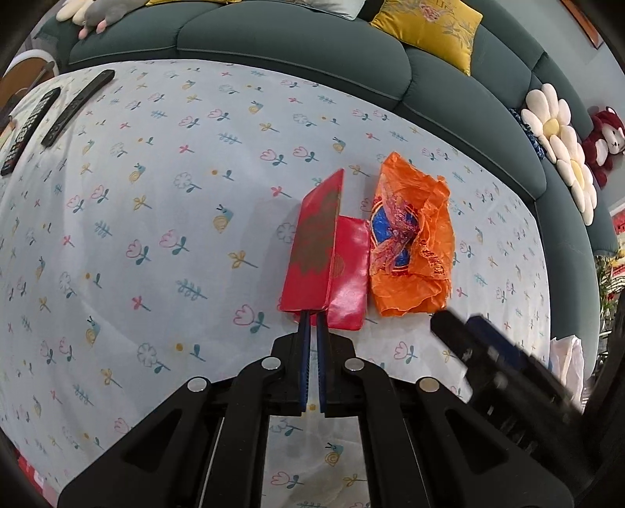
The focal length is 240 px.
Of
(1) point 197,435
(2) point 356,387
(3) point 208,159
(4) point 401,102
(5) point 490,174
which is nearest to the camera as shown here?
(1) point 197,435

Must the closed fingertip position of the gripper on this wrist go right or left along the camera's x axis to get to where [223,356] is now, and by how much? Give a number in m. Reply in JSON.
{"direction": "left", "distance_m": 0.058}

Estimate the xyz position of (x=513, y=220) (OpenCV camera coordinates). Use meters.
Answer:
(0.318, -0.052, 0.282)

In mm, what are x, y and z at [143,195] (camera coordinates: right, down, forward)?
(-138, -47, 156)

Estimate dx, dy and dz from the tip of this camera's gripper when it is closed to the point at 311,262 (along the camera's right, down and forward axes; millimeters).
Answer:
(-1, -30, 7)

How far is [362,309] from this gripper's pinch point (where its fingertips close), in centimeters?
3.7

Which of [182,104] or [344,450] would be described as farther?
[182,104]

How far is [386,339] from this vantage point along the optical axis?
0.170 meters

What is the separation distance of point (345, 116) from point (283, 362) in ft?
0.860

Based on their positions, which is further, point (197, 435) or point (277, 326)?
point (277, 326)

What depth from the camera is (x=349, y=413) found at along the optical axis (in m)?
0.062

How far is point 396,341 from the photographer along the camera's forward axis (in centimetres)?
17.2

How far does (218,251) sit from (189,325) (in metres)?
0.056

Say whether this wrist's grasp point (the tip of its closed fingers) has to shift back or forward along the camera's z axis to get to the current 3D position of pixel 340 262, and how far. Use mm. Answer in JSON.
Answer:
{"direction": "forward", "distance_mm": 26}

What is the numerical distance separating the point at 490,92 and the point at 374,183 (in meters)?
1.058

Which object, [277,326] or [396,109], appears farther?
[396,109]

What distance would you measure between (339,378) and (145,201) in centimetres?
18.6

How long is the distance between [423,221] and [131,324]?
239mm

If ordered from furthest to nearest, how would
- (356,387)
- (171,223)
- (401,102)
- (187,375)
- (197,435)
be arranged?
(401,102), (171,223), (187,375), (356,387), (197,435)

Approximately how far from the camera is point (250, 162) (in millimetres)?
190

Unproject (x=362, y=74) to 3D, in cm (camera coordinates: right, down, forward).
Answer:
(12.8, -47.0, 49.3)

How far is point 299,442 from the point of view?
129 millimetres

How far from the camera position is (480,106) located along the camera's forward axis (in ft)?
1.738

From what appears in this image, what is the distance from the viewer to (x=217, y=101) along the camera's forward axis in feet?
0.674

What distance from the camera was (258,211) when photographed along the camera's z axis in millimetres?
177

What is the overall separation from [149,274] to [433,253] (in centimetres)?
21.1

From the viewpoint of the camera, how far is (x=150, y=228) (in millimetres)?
151
